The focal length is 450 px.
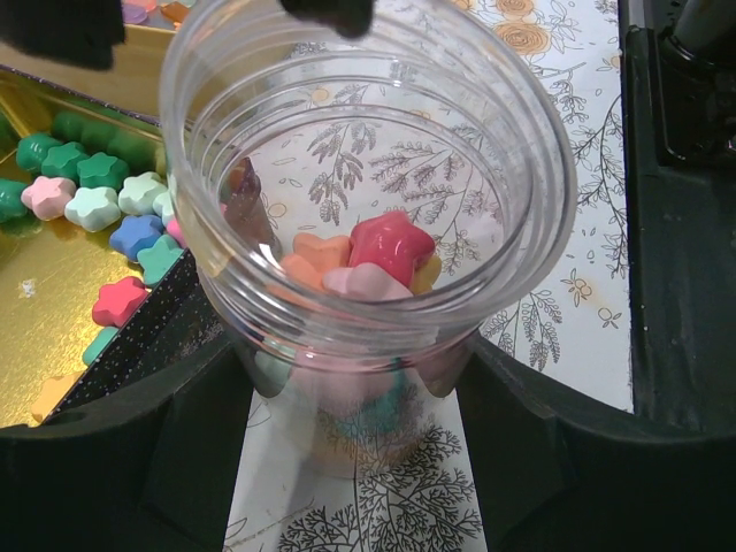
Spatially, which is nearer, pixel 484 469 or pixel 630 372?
pixel 484 469

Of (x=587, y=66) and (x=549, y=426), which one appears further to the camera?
(x=587, y=66)

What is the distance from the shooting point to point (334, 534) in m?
0.154

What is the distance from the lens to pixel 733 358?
7.25 inches

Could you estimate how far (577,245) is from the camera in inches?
8.35

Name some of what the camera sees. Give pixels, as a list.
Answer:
- jar [513, 265]

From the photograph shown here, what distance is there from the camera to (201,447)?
0.096 m

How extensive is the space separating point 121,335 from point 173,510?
7.2 centimetres

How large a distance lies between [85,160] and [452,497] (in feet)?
0.751

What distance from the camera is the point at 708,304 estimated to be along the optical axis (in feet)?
0.648

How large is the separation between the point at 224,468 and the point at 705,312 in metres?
0.206

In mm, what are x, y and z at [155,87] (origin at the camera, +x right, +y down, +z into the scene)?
(-113, -107, 248)

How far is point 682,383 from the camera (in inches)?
7.07

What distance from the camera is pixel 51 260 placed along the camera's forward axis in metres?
0.214

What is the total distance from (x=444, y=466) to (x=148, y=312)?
0.116m

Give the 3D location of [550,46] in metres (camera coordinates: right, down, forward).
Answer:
(0.125, -0.153, 0.292)

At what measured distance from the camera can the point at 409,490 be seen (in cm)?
16.1

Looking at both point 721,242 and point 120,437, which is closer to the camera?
point 120,437
